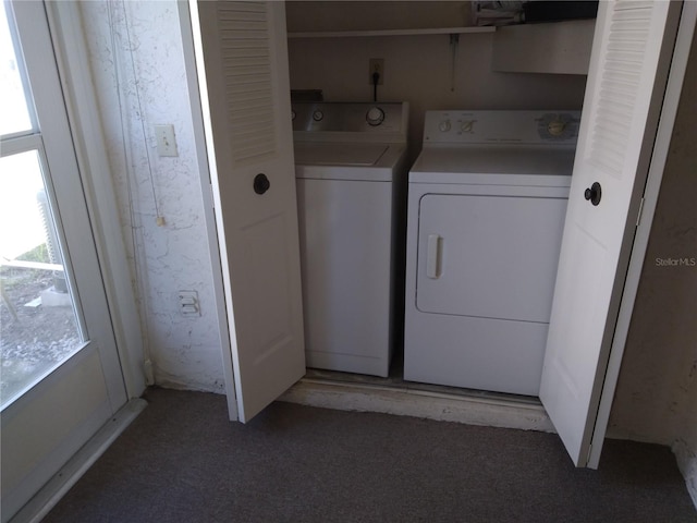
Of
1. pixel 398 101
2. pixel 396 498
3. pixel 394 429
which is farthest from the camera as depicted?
pixel 398 101

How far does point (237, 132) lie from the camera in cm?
154

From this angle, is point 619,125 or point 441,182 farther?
point 441,182

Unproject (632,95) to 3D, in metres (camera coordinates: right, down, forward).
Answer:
(0.71, -0.41, 1.25)

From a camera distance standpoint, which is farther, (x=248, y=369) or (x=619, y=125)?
(x=248, y=369)

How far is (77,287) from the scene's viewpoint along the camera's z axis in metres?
1.80

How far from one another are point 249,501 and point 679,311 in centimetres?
152

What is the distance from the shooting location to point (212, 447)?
1.88 meters

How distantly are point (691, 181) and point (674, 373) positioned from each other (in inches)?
25.9

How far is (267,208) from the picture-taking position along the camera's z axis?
5.66 feet

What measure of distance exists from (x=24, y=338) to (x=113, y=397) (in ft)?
1.63

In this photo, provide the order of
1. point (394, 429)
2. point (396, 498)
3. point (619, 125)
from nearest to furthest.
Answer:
point (619, 125) < point (396, 498) < point (394, 429)

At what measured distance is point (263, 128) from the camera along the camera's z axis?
5.37 ft

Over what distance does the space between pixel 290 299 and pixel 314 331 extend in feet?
0.80

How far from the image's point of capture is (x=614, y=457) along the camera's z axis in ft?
5.83

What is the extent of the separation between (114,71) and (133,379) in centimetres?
121

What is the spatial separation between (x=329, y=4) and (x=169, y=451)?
207 centimetres

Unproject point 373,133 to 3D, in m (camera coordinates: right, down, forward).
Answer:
(0.11, -0.58, 2.29)

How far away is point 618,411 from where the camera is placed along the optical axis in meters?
1.83

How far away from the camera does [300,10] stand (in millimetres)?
2432

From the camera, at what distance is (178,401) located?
6.95 ft

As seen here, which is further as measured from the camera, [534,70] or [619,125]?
[534,70]

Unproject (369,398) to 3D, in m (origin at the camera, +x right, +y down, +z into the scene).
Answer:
(0.09, 0.55, 2.04)
